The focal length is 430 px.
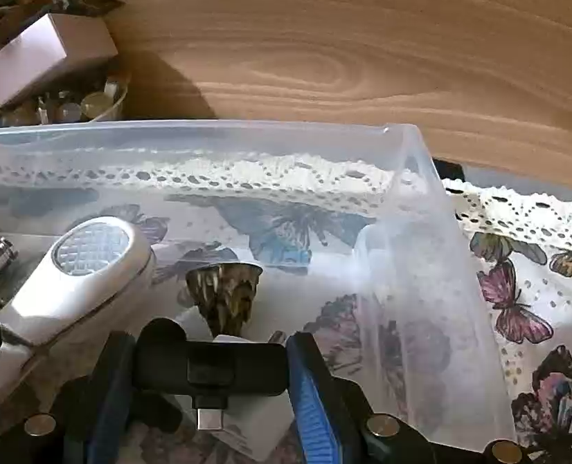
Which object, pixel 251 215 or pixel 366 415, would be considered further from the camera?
pixel 251 215

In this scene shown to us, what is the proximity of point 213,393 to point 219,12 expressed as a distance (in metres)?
0.247

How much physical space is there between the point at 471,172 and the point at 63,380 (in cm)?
27.2

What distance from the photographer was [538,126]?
0.925 feet

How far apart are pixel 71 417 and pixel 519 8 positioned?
1.040ft

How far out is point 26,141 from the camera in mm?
175

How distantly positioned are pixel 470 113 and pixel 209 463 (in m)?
0.280

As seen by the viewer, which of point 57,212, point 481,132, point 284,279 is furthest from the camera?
point 481,132

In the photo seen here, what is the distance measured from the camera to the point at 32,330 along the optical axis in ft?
0.472

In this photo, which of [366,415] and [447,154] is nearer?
[366,415]

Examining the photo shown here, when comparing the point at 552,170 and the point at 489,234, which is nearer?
the point at 489,234

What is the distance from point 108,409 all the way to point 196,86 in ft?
0.876

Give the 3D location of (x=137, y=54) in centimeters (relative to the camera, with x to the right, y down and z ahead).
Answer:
(-10.6, -13.4, 28.7)

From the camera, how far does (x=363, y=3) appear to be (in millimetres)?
247

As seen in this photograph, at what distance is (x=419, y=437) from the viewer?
0.077 metres

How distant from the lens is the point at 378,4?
246 millimetres

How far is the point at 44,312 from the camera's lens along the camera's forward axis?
14.8 centimetres

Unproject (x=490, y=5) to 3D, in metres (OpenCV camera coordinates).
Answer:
(0.142, -0.147, 0.231)

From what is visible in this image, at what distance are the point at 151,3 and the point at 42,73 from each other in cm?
9.3

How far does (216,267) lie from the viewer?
17.2 centimetres

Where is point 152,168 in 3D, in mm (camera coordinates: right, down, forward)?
(-79, -38, 243)

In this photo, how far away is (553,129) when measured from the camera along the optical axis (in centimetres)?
28.0

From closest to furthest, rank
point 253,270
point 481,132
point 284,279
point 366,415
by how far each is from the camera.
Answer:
point 366,415 → point 253,270 → point 284,279 → point 481,132
